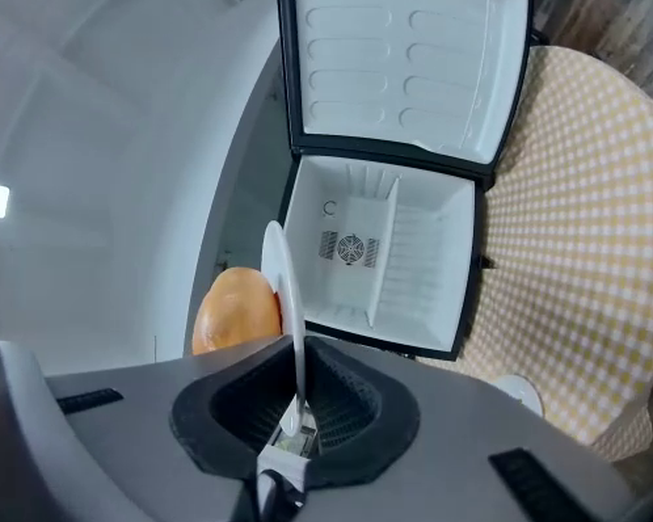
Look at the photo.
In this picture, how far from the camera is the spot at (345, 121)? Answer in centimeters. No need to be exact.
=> 35
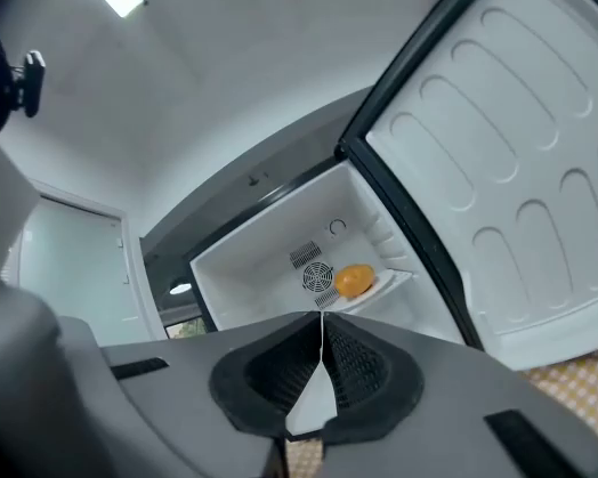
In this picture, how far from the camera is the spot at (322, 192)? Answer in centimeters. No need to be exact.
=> 34
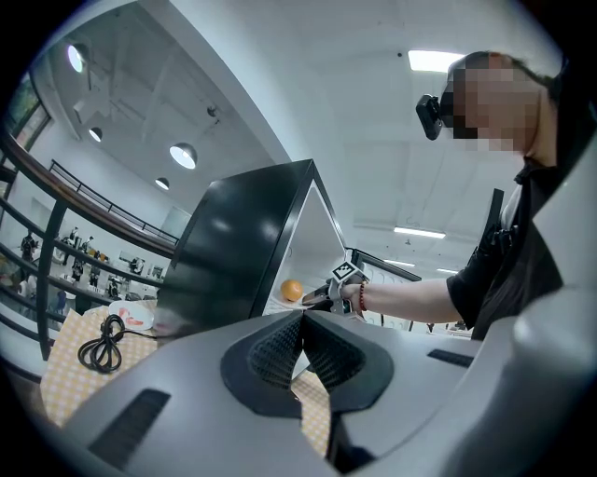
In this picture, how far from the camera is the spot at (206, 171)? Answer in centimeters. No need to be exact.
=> 340
